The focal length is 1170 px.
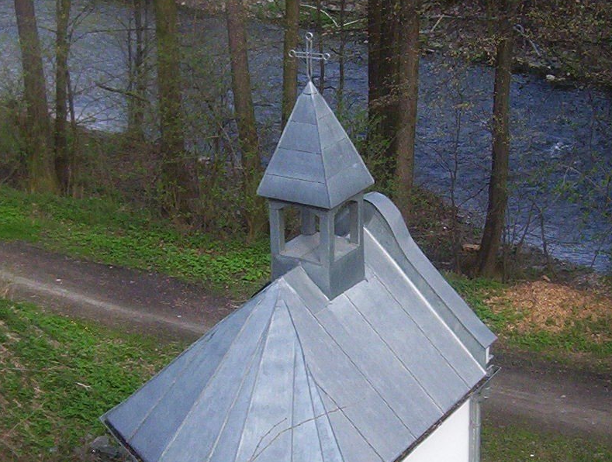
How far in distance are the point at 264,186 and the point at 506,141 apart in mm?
8232

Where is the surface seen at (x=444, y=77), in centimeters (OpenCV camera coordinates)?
(266, -293, 2248)

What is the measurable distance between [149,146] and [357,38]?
4.30 m

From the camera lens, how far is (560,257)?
1958 centimetres

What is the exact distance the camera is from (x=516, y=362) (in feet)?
48.0

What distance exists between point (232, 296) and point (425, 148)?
7.18 meters

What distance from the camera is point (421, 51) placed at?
18.7m

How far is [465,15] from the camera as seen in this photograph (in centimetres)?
1781

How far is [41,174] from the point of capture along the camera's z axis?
802 inches

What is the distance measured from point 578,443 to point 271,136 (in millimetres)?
9177

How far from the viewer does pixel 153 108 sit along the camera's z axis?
1922 centimetres

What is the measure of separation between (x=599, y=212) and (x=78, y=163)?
29.3 feet

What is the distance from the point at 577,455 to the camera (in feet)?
41.4

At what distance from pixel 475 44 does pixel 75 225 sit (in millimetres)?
6812

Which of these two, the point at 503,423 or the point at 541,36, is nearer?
the point at 503,423

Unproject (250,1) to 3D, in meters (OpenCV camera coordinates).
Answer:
(-1.06, -4.36, 22.65)

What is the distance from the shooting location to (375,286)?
10.1 m

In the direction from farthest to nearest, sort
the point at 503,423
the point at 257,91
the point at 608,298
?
1. the point at 257,91
2. the point at 608,298
3. the point at 503,423

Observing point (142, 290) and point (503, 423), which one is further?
point (142, 290)

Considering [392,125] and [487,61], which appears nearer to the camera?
[392,125]

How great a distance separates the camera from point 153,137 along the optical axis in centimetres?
1992

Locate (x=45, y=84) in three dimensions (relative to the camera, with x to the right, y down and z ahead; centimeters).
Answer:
(-438, -245, 1993)

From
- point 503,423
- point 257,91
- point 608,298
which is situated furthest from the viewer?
point 257,91
